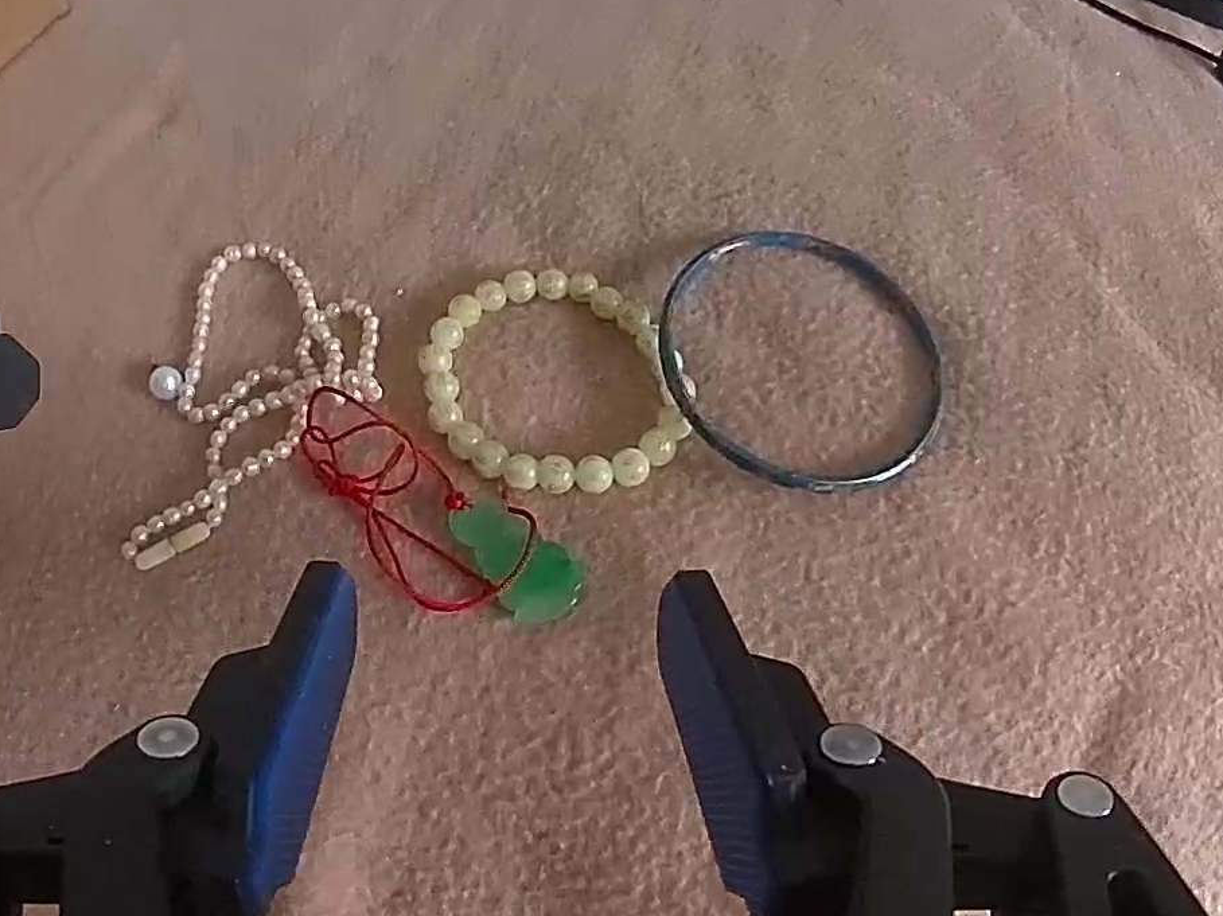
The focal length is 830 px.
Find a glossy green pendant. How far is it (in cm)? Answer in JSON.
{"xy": [493, 533], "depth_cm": 16.7}
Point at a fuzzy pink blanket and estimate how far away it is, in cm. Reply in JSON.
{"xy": [1180, 550], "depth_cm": 14.3}
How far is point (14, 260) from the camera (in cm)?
23.2
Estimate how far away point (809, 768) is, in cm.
7.3
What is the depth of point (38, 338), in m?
0.212
